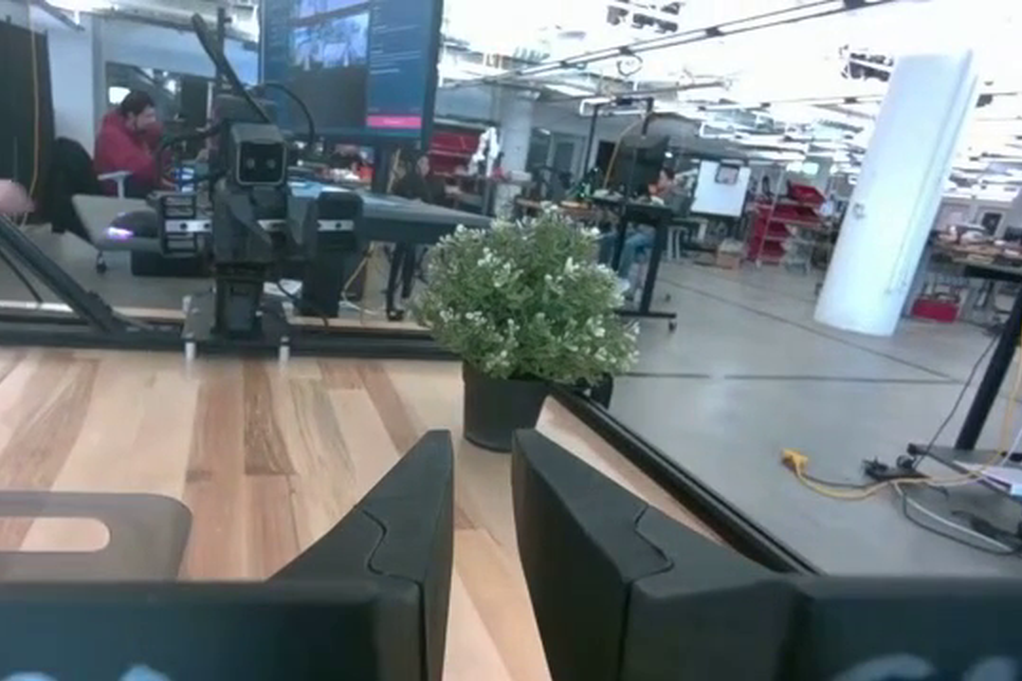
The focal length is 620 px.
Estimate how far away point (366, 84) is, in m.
1.142
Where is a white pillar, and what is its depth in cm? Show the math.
Position in the image: (928, 105)
Edges: (853, 331), (945, 54)
Size in pixels = √((945 - 853)² + (331 - 54)²) = 292 px
True size ≈ 210.6 cm
Distance from the camera = focal length × true size / size in pixels = 620 × 210.6 / 292 = 447.2 cm
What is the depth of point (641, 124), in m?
5.298
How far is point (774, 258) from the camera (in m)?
5.738
